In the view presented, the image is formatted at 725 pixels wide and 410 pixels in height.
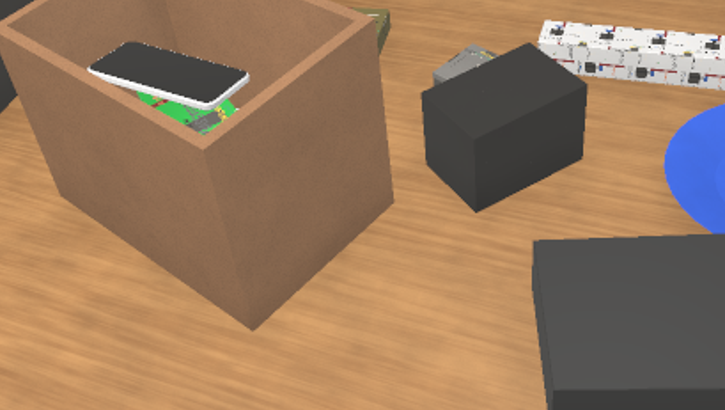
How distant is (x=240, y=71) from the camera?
916 millimetres

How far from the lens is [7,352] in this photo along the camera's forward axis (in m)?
0.883

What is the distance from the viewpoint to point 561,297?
796 millimetres

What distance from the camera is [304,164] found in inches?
32.60

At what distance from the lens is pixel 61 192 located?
1020 mm

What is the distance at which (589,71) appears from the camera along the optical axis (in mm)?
1078

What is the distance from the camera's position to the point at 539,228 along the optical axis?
93.3 centimetres

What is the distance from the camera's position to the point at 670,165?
95.0 centimetres
